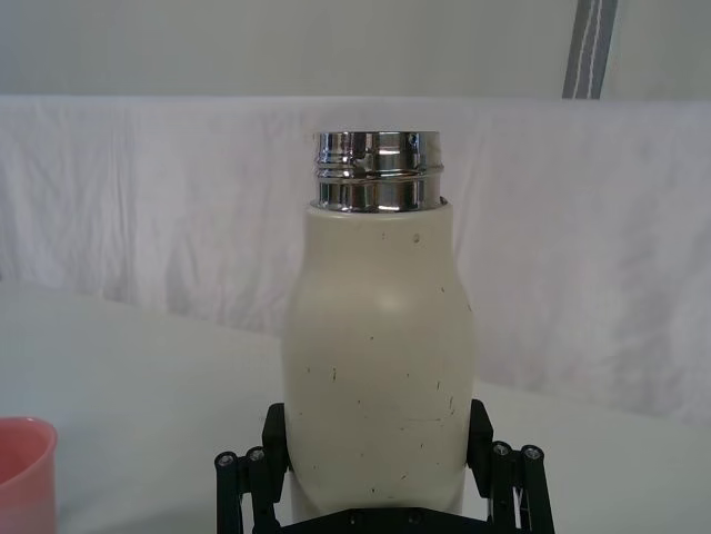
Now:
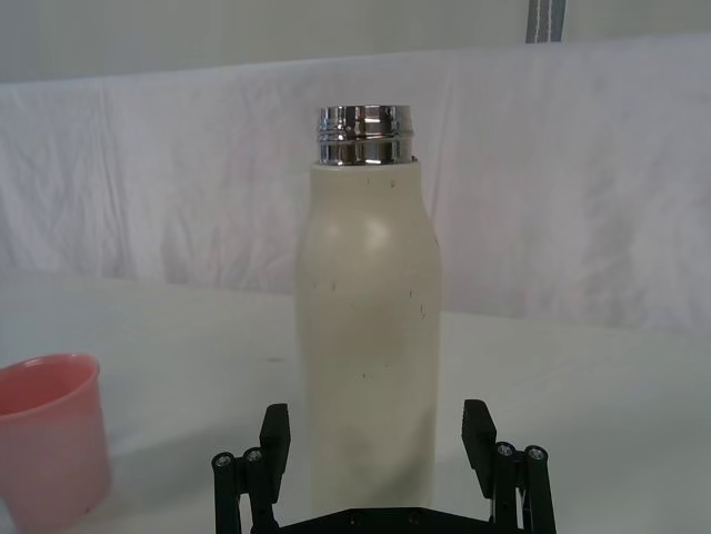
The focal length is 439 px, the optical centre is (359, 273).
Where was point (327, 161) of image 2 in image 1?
moved
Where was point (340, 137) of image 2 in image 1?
moved
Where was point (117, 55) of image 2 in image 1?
[146, 73]
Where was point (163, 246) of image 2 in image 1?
[168, 272]
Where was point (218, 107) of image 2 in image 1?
[237, 136]
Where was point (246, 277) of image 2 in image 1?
[249, 313]
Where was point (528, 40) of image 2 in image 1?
[565, 94]
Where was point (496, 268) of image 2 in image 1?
[516, 333]
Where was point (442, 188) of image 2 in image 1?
[465, 243]
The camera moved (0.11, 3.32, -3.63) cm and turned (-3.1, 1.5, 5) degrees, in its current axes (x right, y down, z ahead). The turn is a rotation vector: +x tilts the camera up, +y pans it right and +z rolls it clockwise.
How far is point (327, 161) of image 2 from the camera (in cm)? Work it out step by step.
In image 1: it moved, so can't triangulate
Depth ~ 15.2 cm
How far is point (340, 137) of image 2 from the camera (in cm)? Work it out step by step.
In image 1: it moved, so can't triangulate
Depth ~ 14.6 cm
